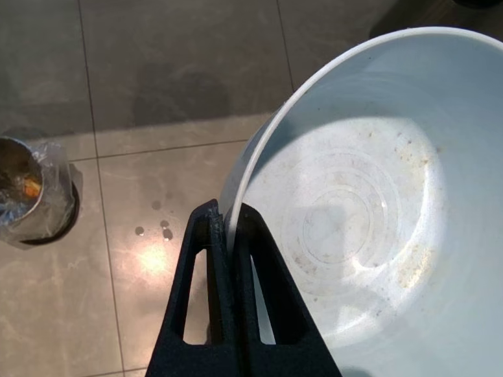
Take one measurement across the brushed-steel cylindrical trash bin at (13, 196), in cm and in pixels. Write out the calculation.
Actual span ≈ 21.7 cm
Edge pixels: (7, 240), (21, 142)
Span in the image = √((21 − 7)² + (240 − 142)²) = 99 px
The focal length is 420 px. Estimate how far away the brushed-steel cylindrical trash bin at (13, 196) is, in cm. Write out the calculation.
Distance from the camera = focal length × actual span / span in the image = 420 × 21.7 / 99 = 92.1 cm
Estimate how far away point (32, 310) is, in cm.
113.6
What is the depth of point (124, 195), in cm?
118.1
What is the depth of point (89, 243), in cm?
116.2
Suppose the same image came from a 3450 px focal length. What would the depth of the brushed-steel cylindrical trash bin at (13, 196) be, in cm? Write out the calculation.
Distance from the camera = focal length × actual span / span in the image = 3450 × 21.7 / 99 = 756.2 cm
